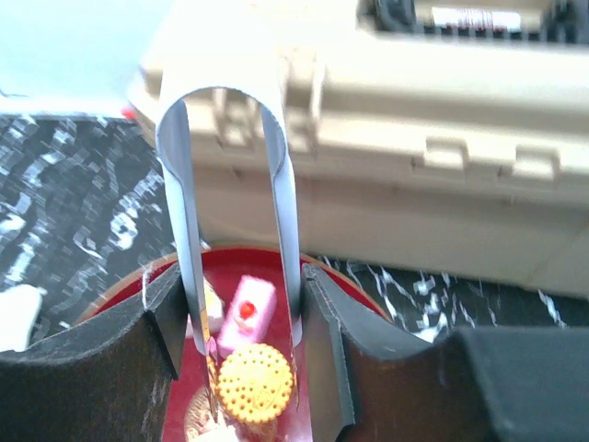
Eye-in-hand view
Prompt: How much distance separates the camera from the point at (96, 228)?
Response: 41.5 cm

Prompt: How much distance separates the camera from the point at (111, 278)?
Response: 38.0 cm

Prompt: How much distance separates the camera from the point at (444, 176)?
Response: 24.5 cm

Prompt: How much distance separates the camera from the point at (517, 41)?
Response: 24.5 cm

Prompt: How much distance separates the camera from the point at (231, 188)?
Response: 31.3 cm

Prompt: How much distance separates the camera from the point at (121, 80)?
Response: 51.1 cm

